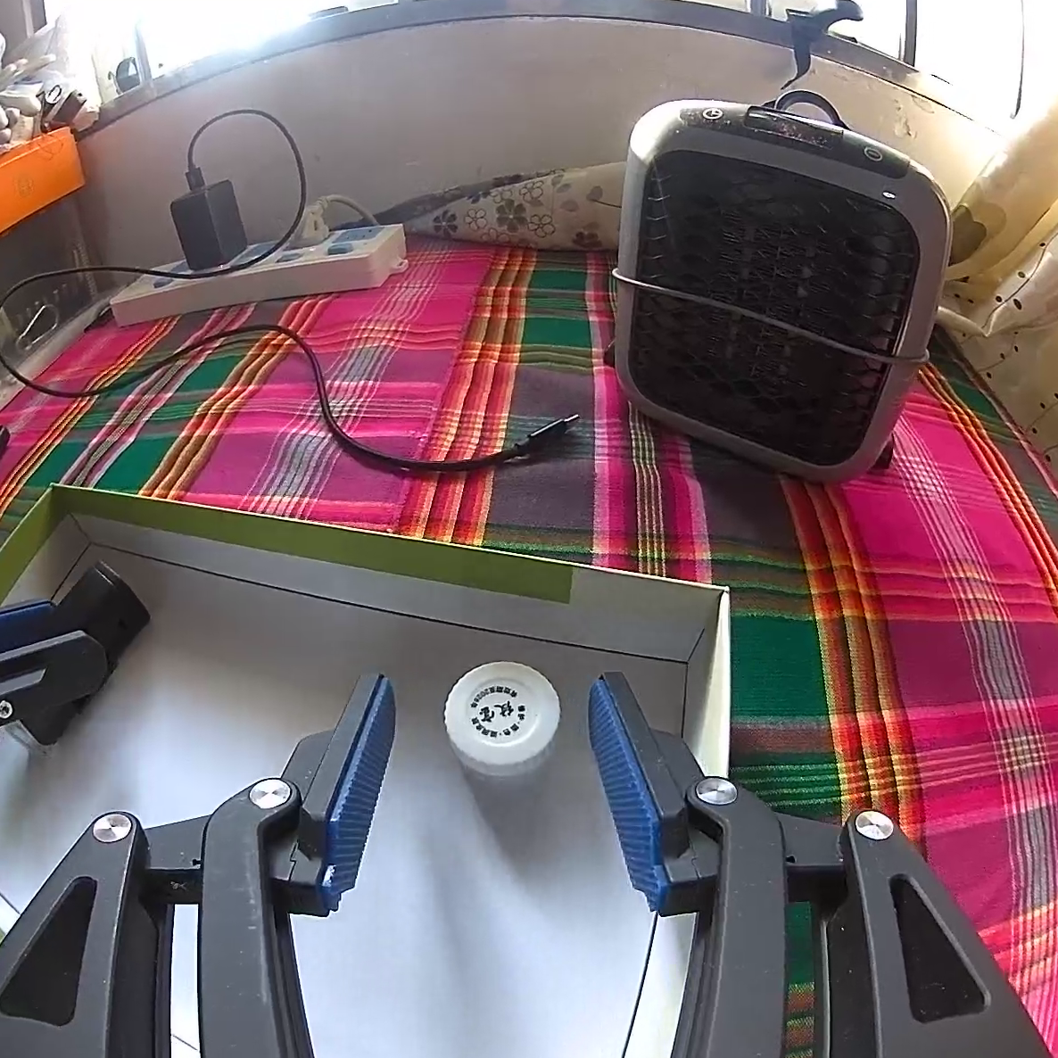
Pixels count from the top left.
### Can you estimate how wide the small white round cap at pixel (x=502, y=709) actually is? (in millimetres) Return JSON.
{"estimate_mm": 26}

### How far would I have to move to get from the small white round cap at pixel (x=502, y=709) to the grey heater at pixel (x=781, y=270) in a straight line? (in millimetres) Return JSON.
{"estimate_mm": 155}

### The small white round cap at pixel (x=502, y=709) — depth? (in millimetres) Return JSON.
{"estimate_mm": 122}

